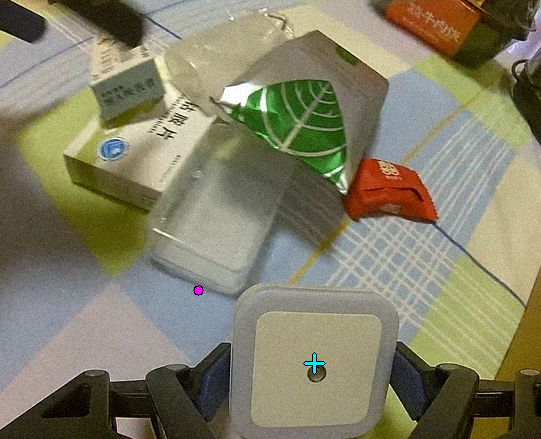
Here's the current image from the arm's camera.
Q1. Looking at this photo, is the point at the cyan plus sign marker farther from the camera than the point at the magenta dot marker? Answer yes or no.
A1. No

